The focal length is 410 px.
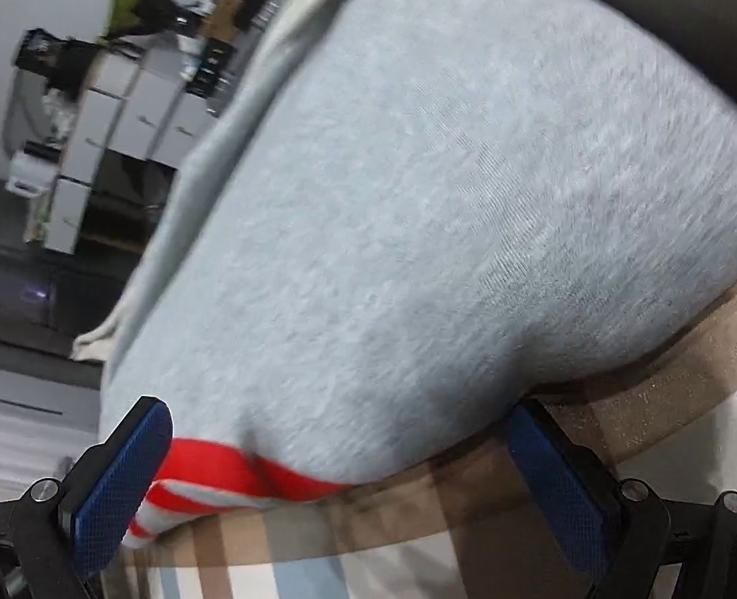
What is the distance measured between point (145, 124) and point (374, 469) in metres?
1.38

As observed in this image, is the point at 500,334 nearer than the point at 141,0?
Yes

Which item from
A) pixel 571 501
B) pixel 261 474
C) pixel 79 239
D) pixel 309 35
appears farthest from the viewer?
pixel 79 239

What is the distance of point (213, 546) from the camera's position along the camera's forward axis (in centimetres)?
22.9

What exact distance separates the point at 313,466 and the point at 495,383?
0.06 meters

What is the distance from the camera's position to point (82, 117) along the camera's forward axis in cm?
100.6

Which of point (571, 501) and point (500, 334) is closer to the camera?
point (571, 501)

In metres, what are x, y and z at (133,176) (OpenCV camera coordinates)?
(-1.071, -0.556, 1.601)

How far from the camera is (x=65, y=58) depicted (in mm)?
864

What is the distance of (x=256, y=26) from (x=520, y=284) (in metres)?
1.04

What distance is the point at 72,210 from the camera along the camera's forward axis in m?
1.22

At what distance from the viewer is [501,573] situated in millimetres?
105

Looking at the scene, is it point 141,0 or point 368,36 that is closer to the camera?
point 368,36

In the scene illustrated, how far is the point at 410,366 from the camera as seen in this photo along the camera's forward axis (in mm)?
110

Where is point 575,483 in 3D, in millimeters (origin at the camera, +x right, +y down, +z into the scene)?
(44, 39, 73)

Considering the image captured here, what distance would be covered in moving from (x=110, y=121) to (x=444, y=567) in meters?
1.45

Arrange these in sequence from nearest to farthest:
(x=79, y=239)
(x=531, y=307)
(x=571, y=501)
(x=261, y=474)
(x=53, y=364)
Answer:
(x=571, y=501) < (x=531, y=307) < (x=261, y=474) < (x=79, y=239) < (x=53, y=364)

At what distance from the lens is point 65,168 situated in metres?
1.10

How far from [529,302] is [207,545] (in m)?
0.27

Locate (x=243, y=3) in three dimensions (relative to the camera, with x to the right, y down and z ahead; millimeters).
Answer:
(-311, -766, 827)

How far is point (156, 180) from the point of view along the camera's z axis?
4.720 feet

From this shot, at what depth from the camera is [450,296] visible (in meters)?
0.10

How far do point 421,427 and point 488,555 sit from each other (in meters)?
0.05
